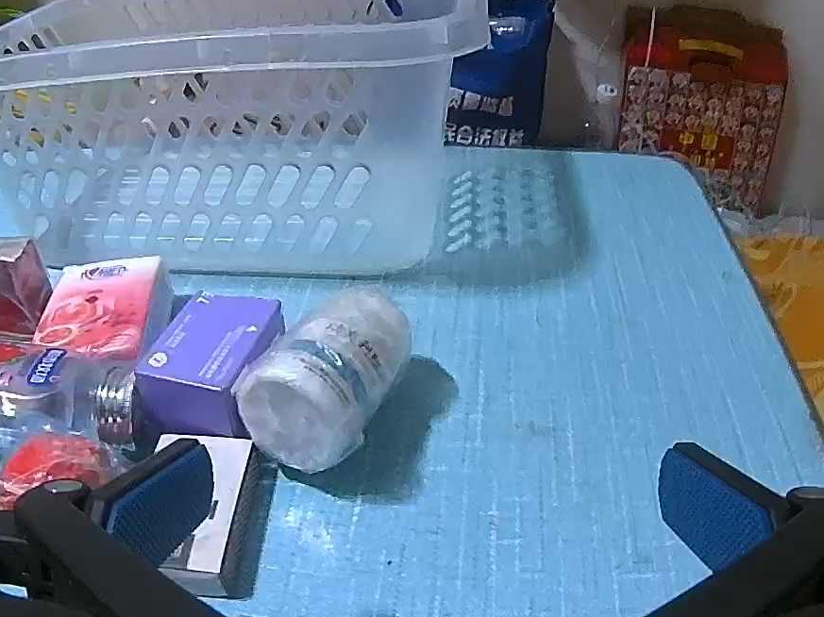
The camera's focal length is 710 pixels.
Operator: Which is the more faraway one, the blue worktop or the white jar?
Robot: The blue worktop
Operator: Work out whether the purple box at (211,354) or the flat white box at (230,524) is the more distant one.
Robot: The purple box
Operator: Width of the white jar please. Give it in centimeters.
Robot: 4.1cm
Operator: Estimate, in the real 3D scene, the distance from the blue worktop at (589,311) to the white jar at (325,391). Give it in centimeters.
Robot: 15.1cm
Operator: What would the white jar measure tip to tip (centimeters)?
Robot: 7.0cm
